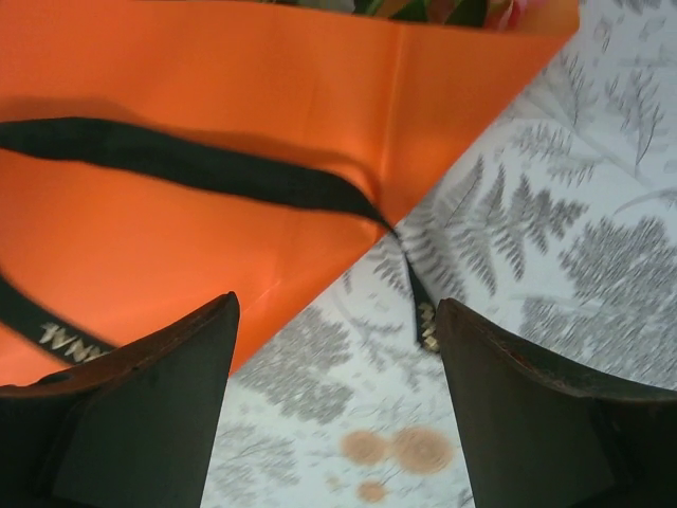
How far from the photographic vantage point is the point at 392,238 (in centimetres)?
25.6

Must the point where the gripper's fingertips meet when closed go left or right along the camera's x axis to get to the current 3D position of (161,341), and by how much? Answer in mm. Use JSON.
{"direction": "left", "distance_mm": 41}

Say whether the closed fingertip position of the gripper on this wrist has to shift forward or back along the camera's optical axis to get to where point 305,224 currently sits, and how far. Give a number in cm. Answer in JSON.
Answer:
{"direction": "forward", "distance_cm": 7.7}

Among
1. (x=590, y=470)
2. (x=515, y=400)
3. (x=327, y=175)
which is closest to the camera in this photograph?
(x=590, y=470)

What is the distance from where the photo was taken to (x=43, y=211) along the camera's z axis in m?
0.229

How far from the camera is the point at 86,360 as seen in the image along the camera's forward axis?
238 millimetres

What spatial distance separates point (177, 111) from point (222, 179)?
0.142 ft

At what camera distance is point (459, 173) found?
0.238 meters

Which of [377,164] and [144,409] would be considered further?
[377,164]

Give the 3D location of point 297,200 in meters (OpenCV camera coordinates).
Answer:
(-0.022, -0.027, 0.216)

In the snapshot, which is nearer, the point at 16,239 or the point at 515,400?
the point at 515,400

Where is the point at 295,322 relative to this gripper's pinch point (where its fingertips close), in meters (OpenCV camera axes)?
(-0.029, 0.029, 0.136)

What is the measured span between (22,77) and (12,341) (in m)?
0.147

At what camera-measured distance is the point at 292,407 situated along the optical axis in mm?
304

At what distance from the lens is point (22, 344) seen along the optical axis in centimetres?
23.3

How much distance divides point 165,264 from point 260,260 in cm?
5.2

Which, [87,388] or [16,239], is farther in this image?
[16,239]

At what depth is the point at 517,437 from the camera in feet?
0.269

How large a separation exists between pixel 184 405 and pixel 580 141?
0.746 feet

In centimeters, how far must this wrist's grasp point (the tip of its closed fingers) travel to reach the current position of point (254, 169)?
9.4

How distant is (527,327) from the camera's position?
0.253 m

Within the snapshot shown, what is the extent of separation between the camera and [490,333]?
0.106 meters

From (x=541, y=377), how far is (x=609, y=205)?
191mm

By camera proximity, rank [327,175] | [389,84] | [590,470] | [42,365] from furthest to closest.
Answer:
[42,365]
[327,175]
[389,84]
[590,470]

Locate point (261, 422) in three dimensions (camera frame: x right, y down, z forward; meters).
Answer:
(-0.060, 0.129, 0.313)

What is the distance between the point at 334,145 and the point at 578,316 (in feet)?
0.572

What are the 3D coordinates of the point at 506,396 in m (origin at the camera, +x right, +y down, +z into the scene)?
(0.035, 0.031, 0.088)
